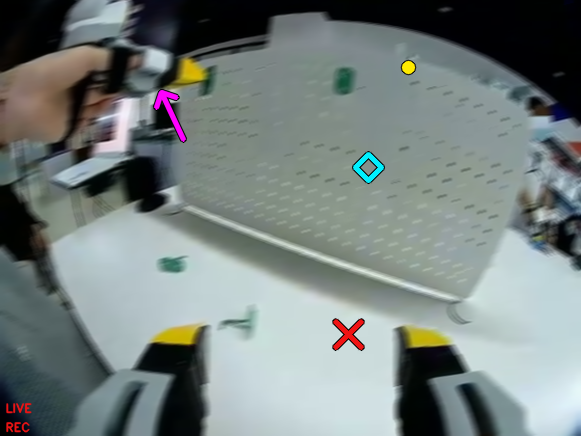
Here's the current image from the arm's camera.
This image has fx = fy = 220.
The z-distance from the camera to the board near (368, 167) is 31.1 cm.
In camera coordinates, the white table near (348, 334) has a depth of 25.7 cm.
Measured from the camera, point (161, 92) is 381.5 cm away.
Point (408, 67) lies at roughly 22.7 cm from the camera.
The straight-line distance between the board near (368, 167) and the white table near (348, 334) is 24.3 cm.
